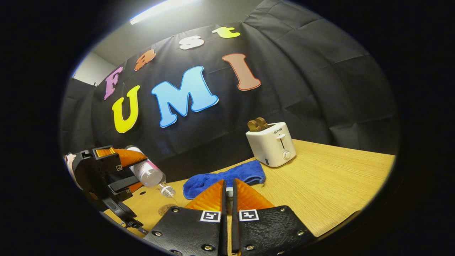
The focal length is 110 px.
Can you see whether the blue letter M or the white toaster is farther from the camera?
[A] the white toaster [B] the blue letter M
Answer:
B
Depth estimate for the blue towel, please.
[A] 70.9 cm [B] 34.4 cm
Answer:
B
